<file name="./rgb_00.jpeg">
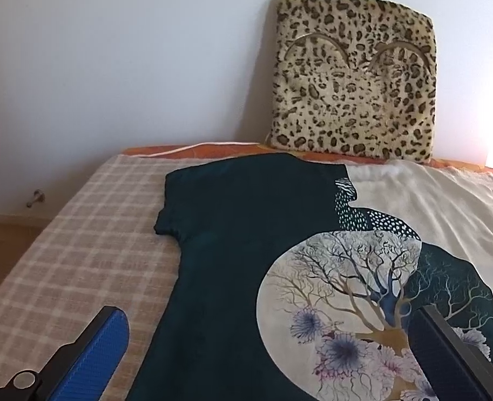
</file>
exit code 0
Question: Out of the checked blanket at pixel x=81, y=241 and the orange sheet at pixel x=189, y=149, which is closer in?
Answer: checked blanket

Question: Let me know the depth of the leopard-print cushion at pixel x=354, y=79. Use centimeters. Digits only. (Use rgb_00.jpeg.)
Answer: 65.6

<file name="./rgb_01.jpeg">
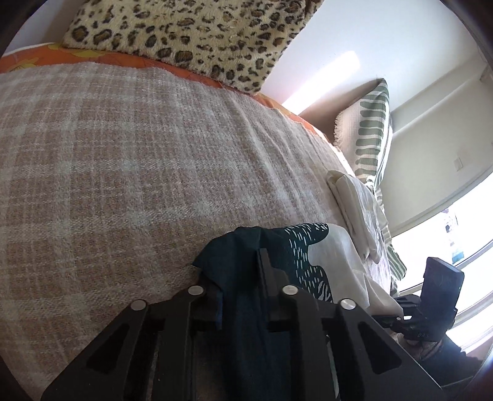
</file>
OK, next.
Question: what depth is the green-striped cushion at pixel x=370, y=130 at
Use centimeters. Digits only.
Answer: 63.0

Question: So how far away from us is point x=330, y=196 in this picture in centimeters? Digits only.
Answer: 32.1

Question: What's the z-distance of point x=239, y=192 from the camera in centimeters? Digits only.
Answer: 16.3

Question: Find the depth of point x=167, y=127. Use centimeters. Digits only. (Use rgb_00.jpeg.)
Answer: 83.8

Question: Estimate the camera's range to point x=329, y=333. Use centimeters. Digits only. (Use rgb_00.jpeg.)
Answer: 29.6

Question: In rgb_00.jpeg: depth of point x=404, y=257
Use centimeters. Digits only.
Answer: 39.0

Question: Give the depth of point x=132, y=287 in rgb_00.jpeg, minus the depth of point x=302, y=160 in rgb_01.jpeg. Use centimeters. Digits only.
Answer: 6.6

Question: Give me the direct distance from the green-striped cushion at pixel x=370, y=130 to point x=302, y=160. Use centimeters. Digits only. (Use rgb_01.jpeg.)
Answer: 60.6

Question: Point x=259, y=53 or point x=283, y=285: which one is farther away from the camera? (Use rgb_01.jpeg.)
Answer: point x=259, y=53

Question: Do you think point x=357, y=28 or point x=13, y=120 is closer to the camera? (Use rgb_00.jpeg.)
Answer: point x=357, y=28

